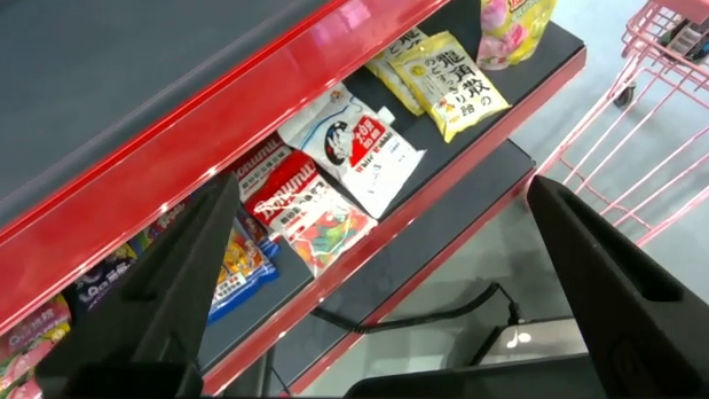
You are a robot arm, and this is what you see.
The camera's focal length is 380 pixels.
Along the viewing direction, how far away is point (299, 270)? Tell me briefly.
Measured from the camera, point (299, 270) is 573 mm away.

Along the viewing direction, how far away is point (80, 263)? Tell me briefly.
Measured from the camera, point (80, 263) is 197 mm away.

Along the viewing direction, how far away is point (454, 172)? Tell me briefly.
Measured from the camera, point (454, 172) is 629 mm away.

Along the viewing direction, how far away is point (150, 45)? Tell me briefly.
Measured from the camera, point (150, 45) is 204 mm away.

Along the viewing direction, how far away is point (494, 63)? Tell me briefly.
Measured from the camera, point (494, 63) is 663 mm away.

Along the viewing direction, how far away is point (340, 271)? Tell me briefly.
Measured from the camera, point (340, 271) is 585 mm away.

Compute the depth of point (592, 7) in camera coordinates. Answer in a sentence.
The distance from the camera to point (592, 7) comes out to 1283 mm.

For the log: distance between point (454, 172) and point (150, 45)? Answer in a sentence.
The direct distance between point (454, 172) and point (150, 45) works out to 510 mm.

